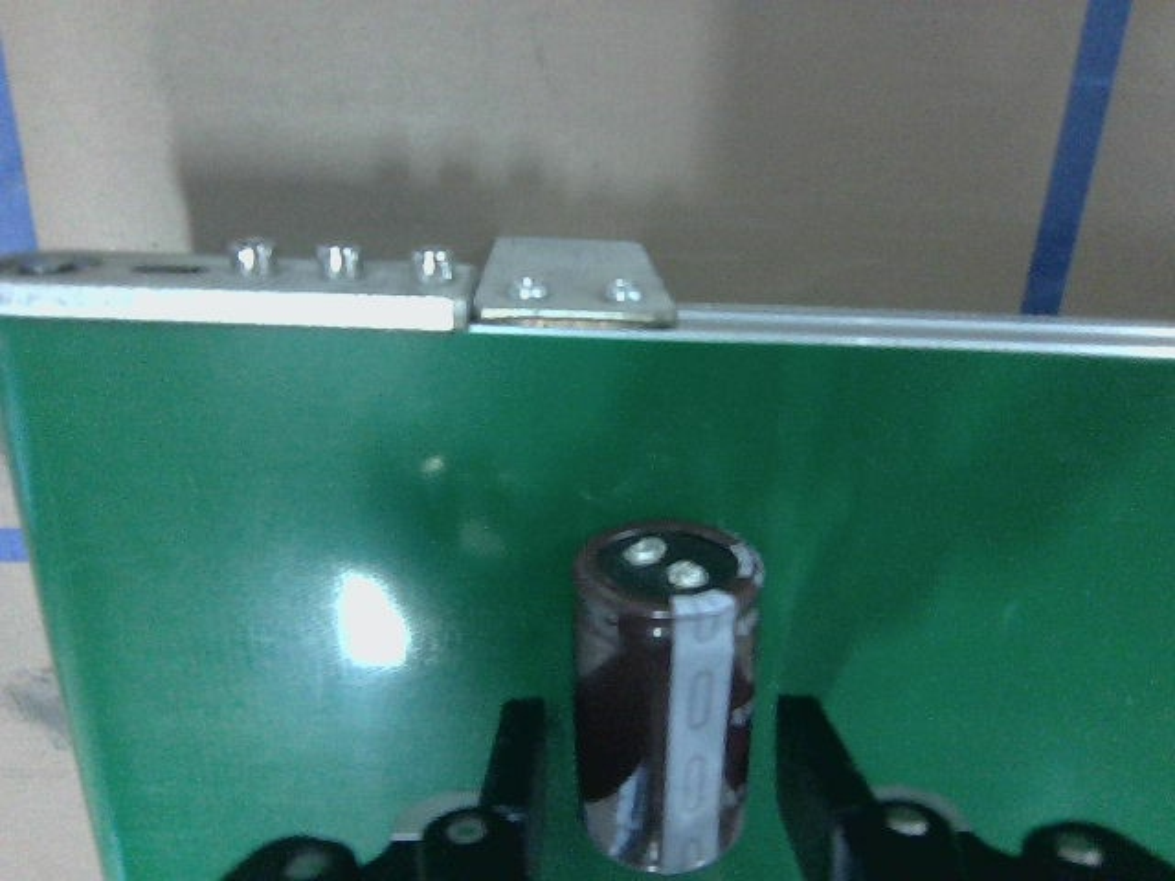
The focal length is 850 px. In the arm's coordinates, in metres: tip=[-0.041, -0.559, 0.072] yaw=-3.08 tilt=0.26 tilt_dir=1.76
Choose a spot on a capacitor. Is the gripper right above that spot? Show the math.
Capacitor: pixel (667, 716)
Where the gripper would land: (658, 748)
Error right in the image ≈ -0.001 m
Error up in the image ≈ 0.027 m
Image right, in the arm's axes = (cos(yaw), sin(yaw)) = (cos(-3.08), sin(-3.08)) = (-0.998, -0.062)
Image up, in the arm's axes = (-sin(yaw), cos(yaw)) = (0.062, -0.998)
Move = error right × image right + error up × image up = -0.001 × (-0.998, -0.062) + 0.027 × (0.062, -0.998) = (0.003, -0.027) m
New position = tip + move = (-0.041, -0.559) + (0.003, -0.027) = (-0.038, -0.586) m
Length of the move = √(0.003² + (-0.027)²) = 0.027 m
Lined up (within 0.02 m)? 0.027 ≥ 0.02, so no
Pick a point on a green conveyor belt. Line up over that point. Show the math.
Green conveyor belt: pixel (953, 516)
Where the gripper would land: (658, 748)
Error right in the image ≈ 0.054 m
Error up in the image ≈ 0.044 m
Image right, in the arm's axes = (cos(yaw), sin(yaw)) = (cos(-3.08), sin(-3.08)) = (-0.998, -0.062)
Image up, in the arm's axes = (-sin(yaw), cos(yaw)) = (0.062, -0.998)
Move = error right × image right + error up × image up = 0.054 × (-0.998, -0.062) + 0.044 × (0.062, -0.998) = (-0.051, -0.047) m
New position = tip + move = (-0.041, -0.559) + (-0.051, -0.047) = (-0.092, -0.606) m
Length of the move = √((-0.051)² + (-0.047)²) = 0.069 m
Lined up before the move (within 0.02 m)? 0.069 ≥ 0.02, so no
